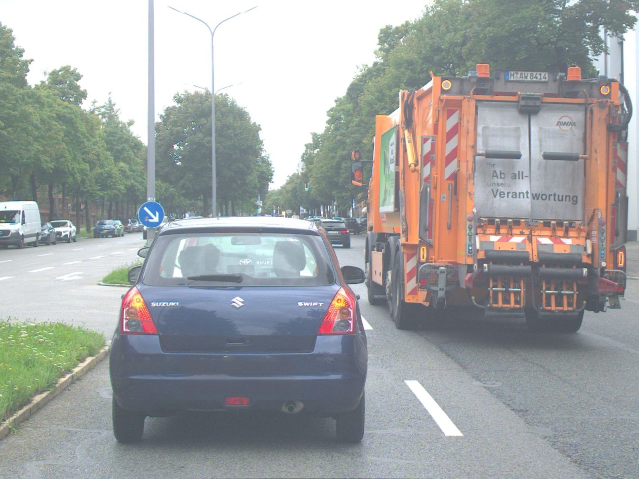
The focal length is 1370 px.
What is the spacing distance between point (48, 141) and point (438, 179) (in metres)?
63.3

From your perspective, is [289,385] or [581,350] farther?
[581,350]

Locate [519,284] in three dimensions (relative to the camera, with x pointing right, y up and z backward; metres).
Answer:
(2.24, -0.50, -15.29)

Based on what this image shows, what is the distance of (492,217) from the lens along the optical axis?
14996 millimetres

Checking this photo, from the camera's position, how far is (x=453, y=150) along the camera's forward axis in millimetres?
15736

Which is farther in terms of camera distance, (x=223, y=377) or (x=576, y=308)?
(x=576, y=308)

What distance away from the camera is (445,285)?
621 inches

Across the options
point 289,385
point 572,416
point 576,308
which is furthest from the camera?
point 576,308

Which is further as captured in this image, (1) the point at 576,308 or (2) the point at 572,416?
(1) the point at 576,308

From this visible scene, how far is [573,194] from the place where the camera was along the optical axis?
15.5m

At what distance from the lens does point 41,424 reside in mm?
9876

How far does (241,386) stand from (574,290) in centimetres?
741

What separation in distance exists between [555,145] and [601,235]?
116 cm

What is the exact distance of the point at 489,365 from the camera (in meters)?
14.1

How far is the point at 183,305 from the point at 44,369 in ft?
9.98

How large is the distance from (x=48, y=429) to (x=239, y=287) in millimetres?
1921

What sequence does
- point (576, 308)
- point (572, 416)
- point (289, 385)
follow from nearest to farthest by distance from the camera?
1. point (289, 385)
2. point (572, 416)
3. point (576, 308)

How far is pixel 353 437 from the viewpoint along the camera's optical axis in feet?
29.2

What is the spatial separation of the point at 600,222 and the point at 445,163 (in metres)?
1.87

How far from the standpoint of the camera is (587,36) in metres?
36.4

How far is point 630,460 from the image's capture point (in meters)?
8.71

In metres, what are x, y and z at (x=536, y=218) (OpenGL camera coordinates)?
(2.45, 0.24, -15.42)

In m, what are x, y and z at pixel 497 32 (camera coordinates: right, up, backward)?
(4.77, 5.52, -36.82)
